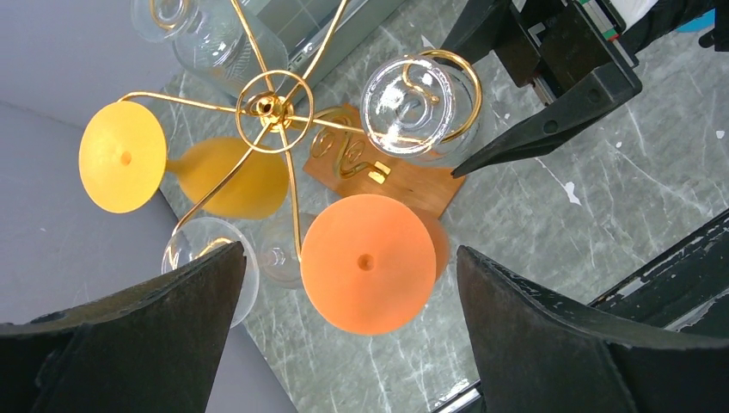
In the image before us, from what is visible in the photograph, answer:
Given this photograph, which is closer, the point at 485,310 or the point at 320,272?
the point at 485,310

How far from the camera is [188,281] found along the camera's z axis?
0.103 metres

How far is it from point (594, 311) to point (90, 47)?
71.2 centimetres

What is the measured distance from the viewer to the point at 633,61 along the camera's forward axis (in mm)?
193

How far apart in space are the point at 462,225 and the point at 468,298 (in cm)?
40.1

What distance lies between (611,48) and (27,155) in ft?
2.268

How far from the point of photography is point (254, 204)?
0.364 m

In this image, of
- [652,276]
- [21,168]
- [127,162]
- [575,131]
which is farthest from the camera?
[21,168]

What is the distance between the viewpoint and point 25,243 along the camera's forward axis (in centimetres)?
43.1

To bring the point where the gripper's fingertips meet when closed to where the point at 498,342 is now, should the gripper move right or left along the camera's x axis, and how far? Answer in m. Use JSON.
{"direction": "right", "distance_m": 0.043}

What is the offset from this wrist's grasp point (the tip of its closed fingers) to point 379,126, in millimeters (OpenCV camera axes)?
(15, -64, 61)

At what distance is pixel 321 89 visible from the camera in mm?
590

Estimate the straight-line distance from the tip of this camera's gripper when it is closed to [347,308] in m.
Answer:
0.063

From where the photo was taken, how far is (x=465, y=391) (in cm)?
50.1

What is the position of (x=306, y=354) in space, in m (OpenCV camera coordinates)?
(-0.087, 0.223, 0.566)

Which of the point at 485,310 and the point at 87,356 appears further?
the point at 485,310

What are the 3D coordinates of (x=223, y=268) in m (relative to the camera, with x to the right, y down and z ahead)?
(-0.048, 0.020, 0.128)

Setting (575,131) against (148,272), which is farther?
(148,272)

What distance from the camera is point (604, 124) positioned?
47.7cm

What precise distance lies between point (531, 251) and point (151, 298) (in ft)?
1.601

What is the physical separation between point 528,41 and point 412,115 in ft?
0.367

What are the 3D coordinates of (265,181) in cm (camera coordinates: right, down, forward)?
(-9.5, -2.7, 36.0)

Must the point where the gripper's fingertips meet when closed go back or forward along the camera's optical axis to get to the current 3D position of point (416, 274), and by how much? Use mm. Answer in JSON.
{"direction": "forward", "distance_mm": 43}

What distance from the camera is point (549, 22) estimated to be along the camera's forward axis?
23.6cm

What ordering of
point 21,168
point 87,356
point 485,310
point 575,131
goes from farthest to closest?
point 21,168 → point 575,131 → point 485,310 → point 87,356

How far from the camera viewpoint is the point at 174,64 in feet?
2.136

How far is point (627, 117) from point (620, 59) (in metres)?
0.354
